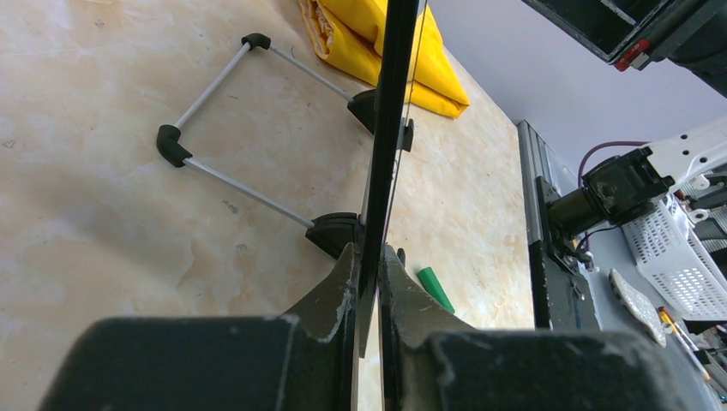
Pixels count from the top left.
The estimated depth of point 627,145 from the camera is 79.4cm.
The estimated depth of point 87,35 from the camera is 21.0cm.
The estimated depth of point 513,272 from the camera is 41.7cm.
The estimated depth of point 320,52 from the camera is 36.5cm.
The estimated depth of point 643,301 from the camera is 65.8cm.
